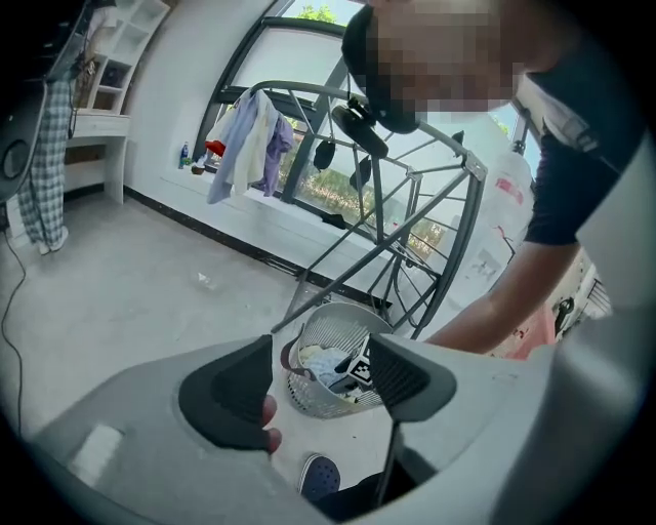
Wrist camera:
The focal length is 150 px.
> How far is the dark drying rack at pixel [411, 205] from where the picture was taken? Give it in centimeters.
Close to 75.7 cm.
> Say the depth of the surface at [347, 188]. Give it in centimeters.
The depth is 111.4 cm.
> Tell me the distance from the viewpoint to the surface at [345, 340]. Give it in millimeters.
About 585 mm from the camera.
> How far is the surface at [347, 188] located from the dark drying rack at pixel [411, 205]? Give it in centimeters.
My estimate is 52.9 cm.
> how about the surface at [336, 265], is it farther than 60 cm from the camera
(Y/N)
Y.
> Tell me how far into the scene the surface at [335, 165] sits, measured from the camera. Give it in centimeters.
Roughly 104.5 cm from the viewpoint.
